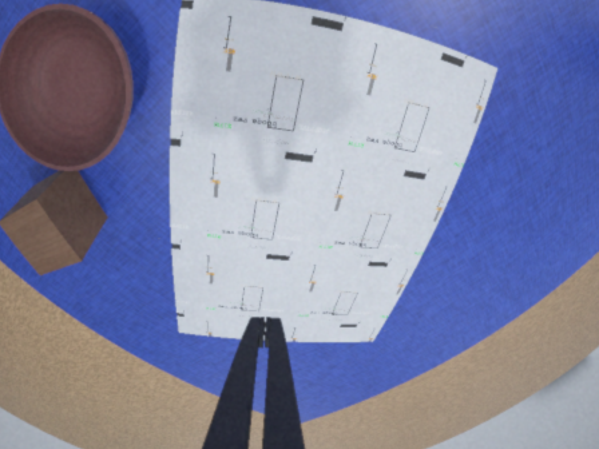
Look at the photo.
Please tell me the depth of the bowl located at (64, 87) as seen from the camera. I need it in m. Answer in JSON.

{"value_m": 0.155}

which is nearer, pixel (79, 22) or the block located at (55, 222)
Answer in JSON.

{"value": "pixel (79, 22)"}

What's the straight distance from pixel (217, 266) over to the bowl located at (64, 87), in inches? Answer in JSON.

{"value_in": 6.9}

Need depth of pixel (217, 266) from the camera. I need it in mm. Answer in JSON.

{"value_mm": 256}

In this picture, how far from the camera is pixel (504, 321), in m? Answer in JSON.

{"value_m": 0.377}

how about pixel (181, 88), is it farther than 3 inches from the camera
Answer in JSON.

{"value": true}

